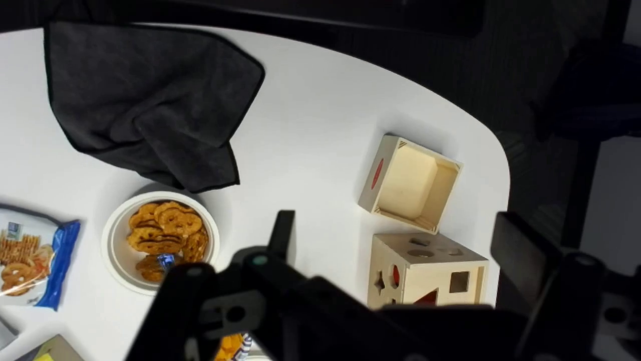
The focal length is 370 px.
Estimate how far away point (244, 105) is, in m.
0.565
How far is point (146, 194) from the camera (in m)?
0.501
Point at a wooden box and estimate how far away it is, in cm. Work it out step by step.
Location: (412, 176)
Edges: (370, 169), (448, 198)
Apparent span = sqrt((448 - 370)^2 + (198 - 169)^2) = 83 px
Physical span ≈ 14.5 cm
Depth = focal length * physical span / apparent span = 370 * 14.5 / 83 = 64.6 cm
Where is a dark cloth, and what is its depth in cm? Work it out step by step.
Location: (154, 85)
Edges: (127, 168), (160, 27)
Apparent span = sqrt((160 - 127)^2 + (168 - 27)^2) = 145 px
Physical span ≈ 20.5 cm
Depth = focal length * physical span / apparent span = 370 * 20.5 / 145 = 52.3 cm
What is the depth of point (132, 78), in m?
0.523
